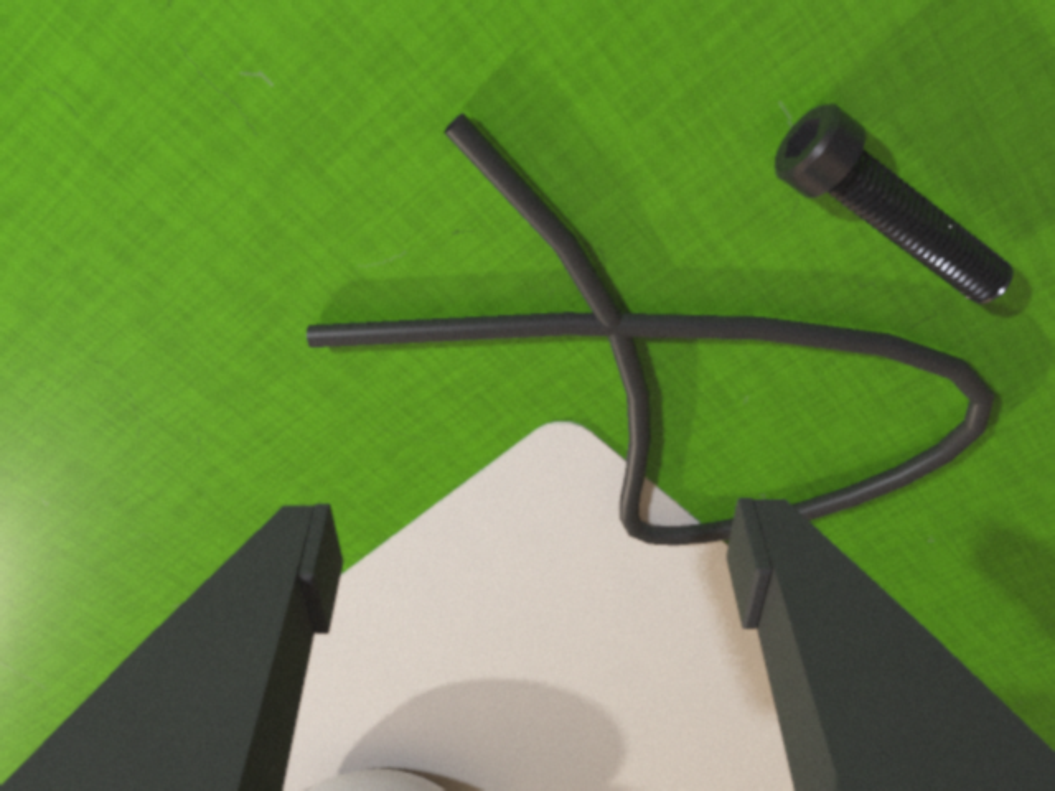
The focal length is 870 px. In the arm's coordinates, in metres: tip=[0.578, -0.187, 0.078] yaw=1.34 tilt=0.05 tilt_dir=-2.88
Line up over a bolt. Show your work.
Bolt: pixel (886, 201)
Going straight down, the gripper lands at: (539, 242)
Gap right in the picture ≈ 0.076 m
Gap up in the picture ≈ 0.017 m
Picture right, in the arm's axes = (cos(yaw), sin(yaw)) = (cos(1.34), sin(1.34)) = (0.229, 0.973)
Picture up, in the arm's axes = (-sin(yaw), cos(yaw)) = (-0.973, 0.229)
Move = gap right × picture right + gap up × picture up = 0.076 × (0.229, 0.973) + 0.017 × (-0.973, 0.229) = (0.001, 0.078) m
Goal = tip + move = (0.578, -0.187) + (0.001, 0.078) = (0.579, -0.109) m
Length of the move = √(0.001² + 0.078²) = 0.078 m
Already lined up (within 0.02 m)? 0.078 ≥ 0.02, so no
